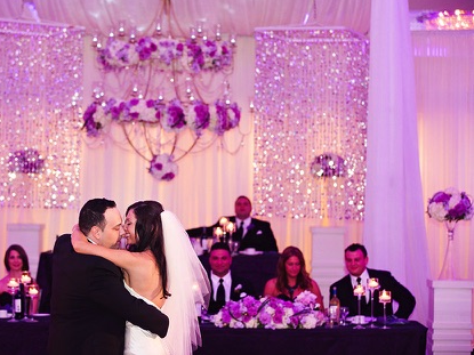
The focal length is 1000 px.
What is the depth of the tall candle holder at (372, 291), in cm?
745.3
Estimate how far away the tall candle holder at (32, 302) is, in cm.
754.9
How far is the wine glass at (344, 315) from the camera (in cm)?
758.4
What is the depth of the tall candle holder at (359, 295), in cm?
748.0
